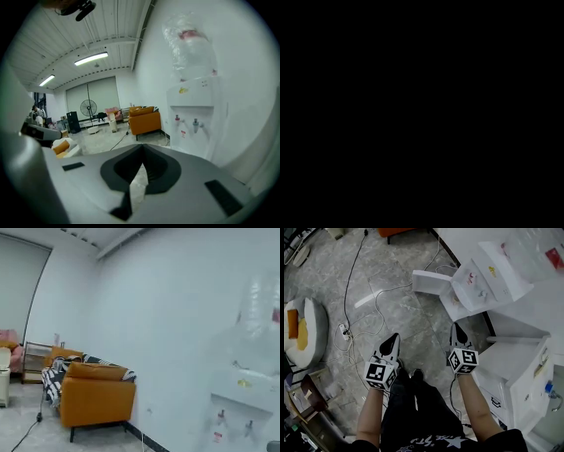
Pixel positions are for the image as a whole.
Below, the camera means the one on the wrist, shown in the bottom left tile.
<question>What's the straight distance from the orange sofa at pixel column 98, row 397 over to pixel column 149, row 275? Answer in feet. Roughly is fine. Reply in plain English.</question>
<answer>It comes to 5 ft.</answer>
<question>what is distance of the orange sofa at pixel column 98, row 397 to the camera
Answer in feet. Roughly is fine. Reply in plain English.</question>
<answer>About 4 ft.</answer>
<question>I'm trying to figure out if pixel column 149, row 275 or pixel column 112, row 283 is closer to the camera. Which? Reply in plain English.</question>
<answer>Pixel column 149, row 275 is closest.</answer>
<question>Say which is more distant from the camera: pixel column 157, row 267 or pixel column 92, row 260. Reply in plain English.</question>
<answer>Pixel column 92, row 260 lies farther out.</answer>
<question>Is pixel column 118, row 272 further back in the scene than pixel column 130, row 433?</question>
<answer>Yes.</answer>
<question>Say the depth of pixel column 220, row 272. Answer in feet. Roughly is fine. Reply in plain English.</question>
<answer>Roughly 4 ft from the viewpoint.</answer>
